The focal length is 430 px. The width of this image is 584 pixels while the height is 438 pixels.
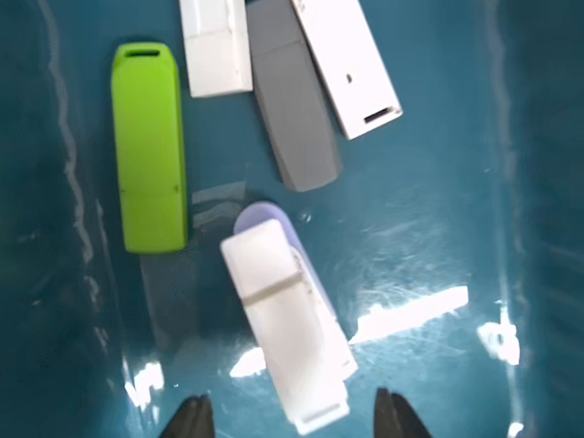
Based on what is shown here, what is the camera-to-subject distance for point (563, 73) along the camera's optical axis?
4.33 inches

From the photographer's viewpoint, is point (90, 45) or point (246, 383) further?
point (246, 383)

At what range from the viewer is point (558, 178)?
120 mm

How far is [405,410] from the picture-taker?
0.09m

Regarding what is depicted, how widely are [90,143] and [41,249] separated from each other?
0.03 m

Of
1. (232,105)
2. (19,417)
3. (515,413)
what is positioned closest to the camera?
(19,417)

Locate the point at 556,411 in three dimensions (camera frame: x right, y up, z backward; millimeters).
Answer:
(84, -56, -143)

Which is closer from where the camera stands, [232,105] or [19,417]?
[19,417]

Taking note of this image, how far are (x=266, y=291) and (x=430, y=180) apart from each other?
0.06 m

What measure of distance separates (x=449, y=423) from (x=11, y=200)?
0.487ft

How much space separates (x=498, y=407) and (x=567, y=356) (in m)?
0.03

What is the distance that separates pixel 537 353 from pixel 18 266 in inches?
6.11

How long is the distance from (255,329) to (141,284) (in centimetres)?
3.9

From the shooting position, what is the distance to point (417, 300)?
144 mm

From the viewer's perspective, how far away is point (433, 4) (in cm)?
12.6

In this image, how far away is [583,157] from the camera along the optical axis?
0.11 metres

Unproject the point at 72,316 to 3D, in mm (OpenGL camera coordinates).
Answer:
(-65, -26, -131)

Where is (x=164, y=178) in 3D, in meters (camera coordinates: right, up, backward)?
(-0.037, 0.011, -0.126)

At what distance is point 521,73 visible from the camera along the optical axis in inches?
4.88

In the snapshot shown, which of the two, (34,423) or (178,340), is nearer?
(34,423)

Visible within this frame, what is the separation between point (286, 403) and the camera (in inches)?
5.15

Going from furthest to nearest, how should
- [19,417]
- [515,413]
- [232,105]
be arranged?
1. [515,413]
2. [232,105]
3. [19,417]

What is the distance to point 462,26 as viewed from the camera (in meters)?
0.13
